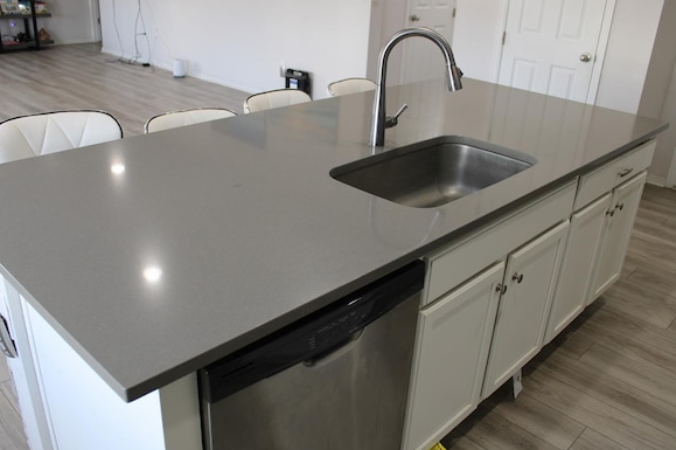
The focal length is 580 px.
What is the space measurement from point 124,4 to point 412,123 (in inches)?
274

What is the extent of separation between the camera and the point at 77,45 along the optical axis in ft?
29.5

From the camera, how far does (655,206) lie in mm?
4316

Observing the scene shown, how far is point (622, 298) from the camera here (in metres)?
3.07

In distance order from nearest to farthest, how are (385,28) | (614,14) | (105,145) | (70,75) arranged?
(105,145) < (614,14) < (385,28) < (70,75)

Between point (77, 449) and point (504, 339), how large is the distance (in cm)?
136

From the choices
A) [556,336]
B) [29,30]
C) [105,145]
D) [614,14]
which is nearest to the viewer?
[105,145]

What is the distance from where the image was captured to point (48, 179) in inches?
62.3

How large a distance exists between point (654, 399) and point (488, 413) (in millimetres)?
740

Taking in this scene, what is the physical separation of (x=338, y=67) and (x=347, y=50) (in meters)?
0.21

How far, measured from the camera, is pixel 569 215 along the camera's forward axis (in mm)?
2129

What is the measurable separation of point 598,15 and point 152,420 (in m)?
4.50

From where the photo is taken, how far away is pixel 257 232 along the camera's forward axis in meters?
1.35

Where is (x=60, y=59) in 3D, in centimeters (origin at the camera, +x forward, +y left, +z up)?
(796, 382, 228)

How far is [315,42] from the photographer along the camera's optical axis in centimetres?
585

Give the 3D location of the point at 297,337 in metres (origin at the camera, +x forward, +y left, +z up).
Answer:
(1.12, 0.08, -0.22)

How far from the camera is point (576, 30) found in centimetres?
454

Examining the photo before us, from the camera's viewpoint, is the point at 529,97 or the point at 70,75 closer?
the point at 529,97

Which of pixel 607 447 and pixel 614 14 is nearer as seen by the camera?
pixel 607 447

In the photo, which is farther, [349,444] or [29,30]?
[29,30]

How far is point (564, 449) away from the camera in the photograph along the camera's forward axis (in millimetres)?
2080

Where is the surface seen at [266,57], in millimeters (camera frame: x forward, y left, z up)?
(6416, 789, 1848)

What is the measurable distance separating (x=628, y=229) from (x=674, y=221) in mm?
1593
